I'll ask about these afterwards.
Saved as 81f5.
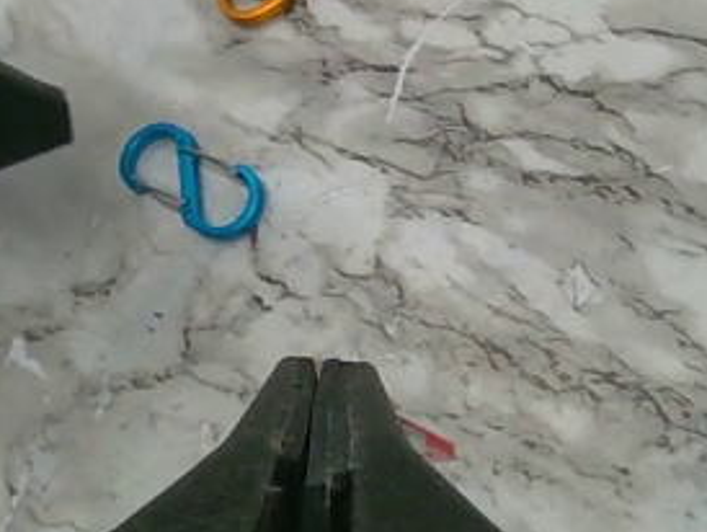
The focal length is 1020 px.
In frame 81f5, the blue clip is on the left.
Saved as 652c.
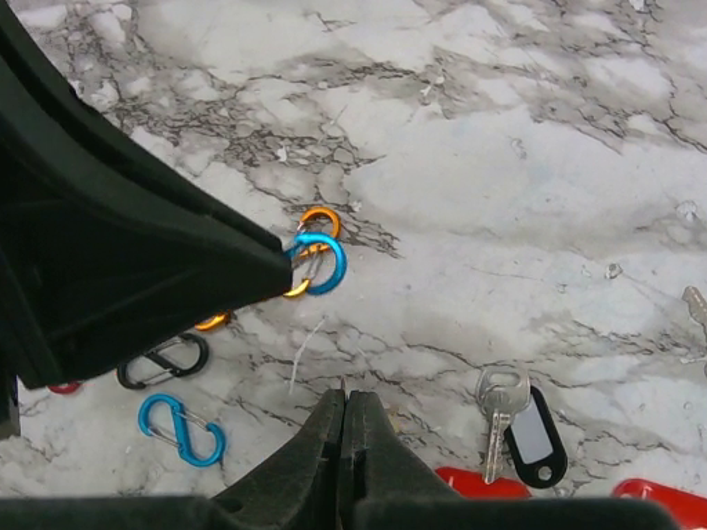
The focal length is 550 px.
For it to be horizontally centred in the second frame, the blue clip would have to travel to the right.
